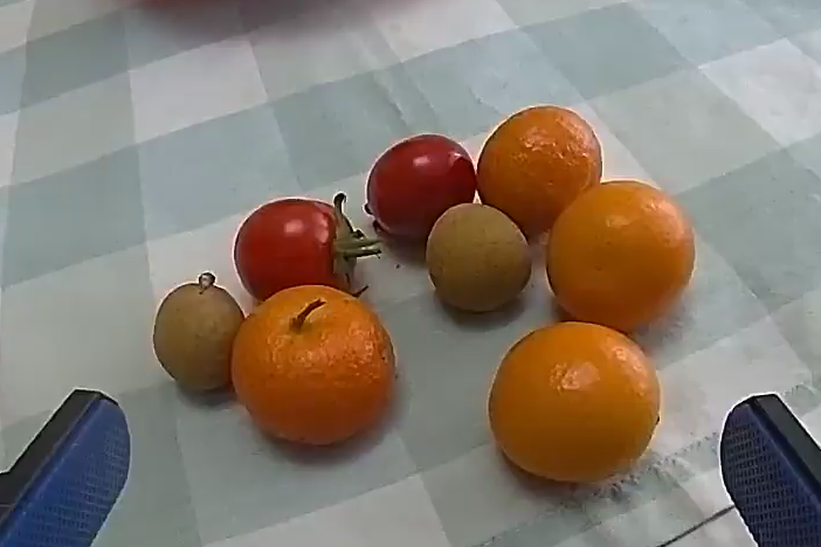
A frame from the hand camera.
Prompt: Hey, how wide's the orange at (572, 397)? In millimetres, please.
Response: 37 mm or so.

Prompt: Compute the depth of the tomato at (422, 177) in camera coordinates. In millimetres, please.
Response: Approximately 204 mm.

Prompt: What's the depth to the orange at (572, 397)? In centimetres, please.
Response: It's about 14.5 cm away.

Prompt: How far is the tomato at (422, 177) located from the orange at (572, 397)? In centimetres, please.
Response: Around 8.2 cm, point to point.

